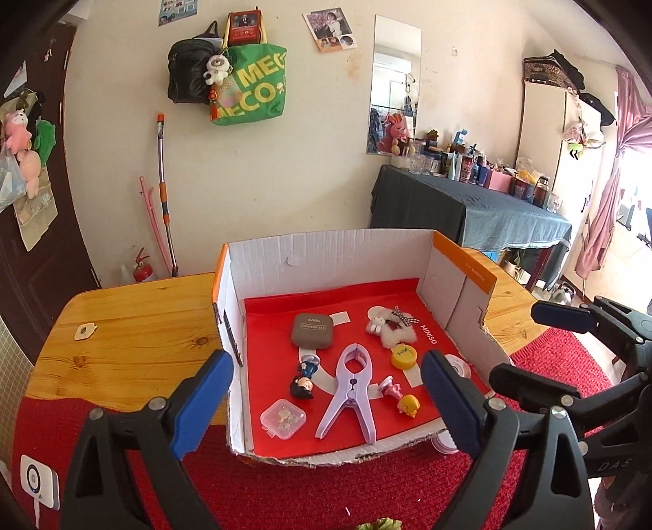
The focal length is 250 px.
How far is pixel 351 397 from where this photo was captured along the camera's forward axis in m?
0.214

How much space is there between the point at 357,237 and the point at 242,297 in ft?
0.546

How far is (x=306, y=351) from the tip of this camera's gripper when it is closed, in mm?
162

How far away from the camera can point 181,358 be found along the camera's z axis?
266 mm

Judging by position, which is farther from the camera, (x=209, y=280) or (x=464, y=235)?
(x=464, y=235)

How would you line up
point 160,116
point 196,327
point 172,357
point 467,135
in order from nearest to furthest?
point 172,357 < point 196,327 < point 160,116 < point 467,135

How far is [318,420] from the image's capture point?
0.210m

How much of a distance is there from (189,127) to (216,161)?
23.6 cm

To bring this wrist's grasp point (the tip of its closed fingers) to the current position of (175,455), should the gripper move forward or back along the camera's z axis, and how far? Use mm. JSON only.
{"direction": "back", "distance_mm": 82}

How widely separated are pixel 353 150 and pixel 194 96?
83.8 centimetres

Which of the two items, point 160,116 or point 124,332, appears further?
point 160,116

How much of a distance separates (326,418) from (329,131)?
1.255 metres

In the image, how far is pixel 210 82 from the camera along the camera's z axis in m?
0.661

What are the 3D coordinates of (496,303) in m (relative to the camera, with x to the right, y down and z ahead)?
(0.309, 0.038, 0.376)

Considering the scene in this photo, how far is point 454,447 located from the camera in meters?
0.174

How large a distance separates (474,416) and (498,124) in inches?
78.64

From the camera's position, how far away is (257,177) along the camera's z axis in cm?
113.7

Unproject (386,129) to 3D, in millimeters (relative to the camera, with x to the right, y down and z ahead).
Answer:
(322, -824, 1138)

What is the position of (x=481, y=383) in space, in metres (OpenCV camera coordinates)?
(0.180, 0.117, 0.233)

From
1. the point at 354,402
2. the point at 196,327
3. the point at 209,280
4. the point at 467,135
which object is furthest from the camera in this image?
the point at 467,135

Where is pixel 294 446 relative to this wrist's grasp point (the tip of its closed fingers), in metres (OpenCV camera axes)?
(-0.027, 0.108, 0.053)

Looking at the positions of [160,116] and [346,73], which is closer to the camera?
[160,116]

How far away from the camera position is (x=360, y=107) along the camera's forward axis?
103.9cm

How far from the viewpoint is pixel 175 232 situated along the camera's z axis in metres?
1.154

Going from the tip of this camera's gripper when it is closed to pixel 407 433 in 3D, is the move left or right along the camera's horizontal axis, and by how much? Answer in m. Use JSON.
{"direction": "right", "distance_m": 0.074}

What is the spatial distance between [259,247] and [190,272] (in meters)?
1.254

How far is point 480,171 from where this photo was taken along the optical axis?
3.768 feet
